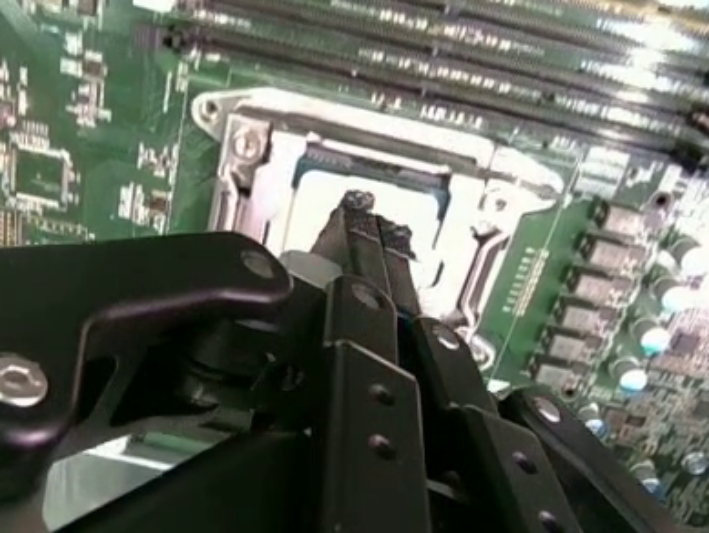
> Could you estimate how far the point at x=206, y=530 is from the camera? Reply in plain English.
The range from the camera to the point at x=206, y=530 is 6.9 centimeters.
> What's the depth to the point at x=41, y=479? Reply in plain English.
The point at x=41, y=479 has a depth from the camera of 7.1 centimeters.
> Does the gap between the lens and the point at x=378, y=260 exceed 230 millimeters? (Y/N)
N
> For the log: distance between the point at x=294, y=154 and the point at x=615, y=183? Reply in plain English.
A straight line from the point at x=294, y=154 to the point at x=615, y=183 would be 8.8 centimeters long.
